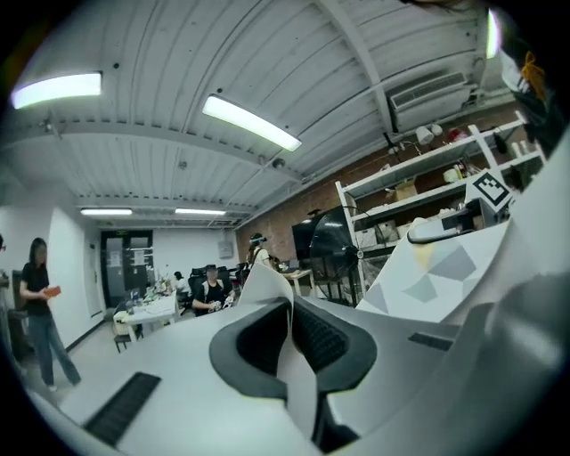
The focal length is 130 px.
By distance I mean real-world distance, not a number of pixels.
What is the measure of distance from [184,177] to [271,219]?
2.460 metres

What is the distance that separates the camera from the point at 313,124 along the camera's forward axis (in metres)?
1.721

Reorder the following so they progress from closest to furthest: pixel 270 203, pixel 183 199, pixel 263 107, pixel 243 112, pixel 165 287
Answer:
pixel 243 112 → pixel 263 107 → pixel 165 287 → pixel 183 199 → pixel 270 203

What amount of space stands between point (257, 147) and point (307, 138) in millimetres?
845

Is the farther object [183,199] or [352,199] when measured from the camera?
[183,199]

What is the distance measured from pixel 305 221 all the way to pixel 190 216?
3362 mm

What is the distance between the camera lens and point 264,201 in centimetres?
421.8

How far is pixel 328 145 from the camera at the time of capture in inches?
88.47

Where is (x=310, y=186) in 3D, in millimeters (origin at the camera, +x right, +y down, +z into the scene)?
(554, -915, 3011)

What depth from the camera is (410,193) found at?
3.952ft

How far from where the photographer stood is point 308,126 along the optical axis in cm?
176.1

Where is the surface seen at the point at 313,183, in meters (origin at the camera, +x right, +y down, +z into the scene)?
(0.583, -0.924, 2.838)

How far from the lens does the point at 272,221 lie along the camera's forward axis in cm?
393.0

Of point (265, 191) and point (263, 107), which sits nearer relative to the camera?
point (263, 107)

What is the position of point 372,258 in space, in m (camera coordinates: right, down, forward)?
(1.050, 0.394, 1.461)

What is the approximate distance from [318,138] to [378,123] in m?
1.119

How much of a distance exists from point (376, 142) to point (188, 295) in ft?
18.714

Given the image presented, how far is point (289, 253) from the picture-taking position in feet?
11.375

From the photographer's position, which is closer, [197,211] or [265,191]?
[197,211]

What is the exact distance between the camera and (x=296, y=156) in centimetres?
244.2

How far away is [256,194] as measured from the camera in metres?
3.682

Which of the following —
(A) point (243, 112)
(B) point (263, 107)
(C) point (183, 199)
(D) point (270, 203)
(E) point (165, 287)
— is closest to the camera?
(A) point (243, 112)

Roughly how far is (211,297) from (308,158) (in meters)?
2.970
